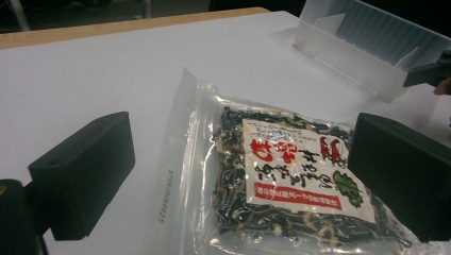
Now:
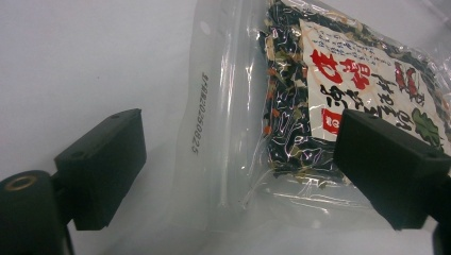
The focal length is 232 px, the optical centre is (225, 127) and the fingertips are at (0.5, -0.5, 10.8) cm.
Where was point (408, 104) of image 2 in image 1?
[330, 168]
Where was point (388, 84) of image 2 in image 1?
[313, 155]
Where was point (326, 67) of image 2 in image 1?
[260, 151]
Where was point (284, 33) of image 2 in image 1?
[229, 132]
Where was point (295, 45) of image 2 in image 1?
[237, 139]
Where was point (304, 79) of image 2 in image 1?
[242, 162]
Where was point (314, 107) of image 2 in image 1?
[249, 182]
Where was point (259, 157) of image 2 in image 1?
[210, 221]
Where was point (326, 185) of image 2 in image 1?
[260, 238]
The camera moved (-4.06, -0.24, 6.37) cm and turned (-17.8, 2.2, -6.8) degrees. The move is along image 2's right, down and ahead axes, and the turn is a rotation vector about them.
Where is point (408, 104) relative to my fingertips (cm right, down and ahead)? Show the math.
Match in image 1: (330, 168)
Lens distortion: small
Without the rotation = (330, 168) rotated by (17.8, -2.2, 6.8) degrees = (317, 107)
Shift in x = 317 - 408 = -91 px
Pixels from centre = 317 - 225 = 92 px
Depth = (focal length * move right - pixels from centre * move ahead) / shift = (232 * (-4.06) - 92 * 6.37) / (-91) = (-941.92 - 586.04) / (-91) = -1527.96 / (-91) = 16.8 cm
Right of the camera ≈ 13.5 cm
Down from the camera ≈ -1.7 cm
Offset = (right, down, depth) - fingertips = (13.5, -1.7, 16.8) - (0.5, -0.5, 10.8) = (13.0, -1.2, 6.0) cm
Between the fingers? no
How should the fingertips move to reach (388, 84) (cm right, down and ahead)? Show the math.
Match in image 1: (313, 155)
Lens distortion: small
Without the rotation = (313, 155) rotated by (17.8, -2.2, 6.8) degrees = (304, 92)
Shift in x = 304 - 388 = -84 px
Pixels from centre = 304 - 225 = 79 px
Depth = (focal length * move right - pixels from centre * move ahead) / shift = (232 * (-4.06) - 79 * 6.37) / (-84) = (-941.92 - 503.23) / (-84) = -1445.15 / (-84) = 17.2 cm
Right of the camera ≈ 12.3 cm
Down from the camera ≈ -3.2 cm
Offset = (right, down, depth) - fingertips = (12.3, -3.2, 17.2) - (0.5, -0.5, 10.8) = (11.8, -2.7, 6.4) cm
Between the fingers? no
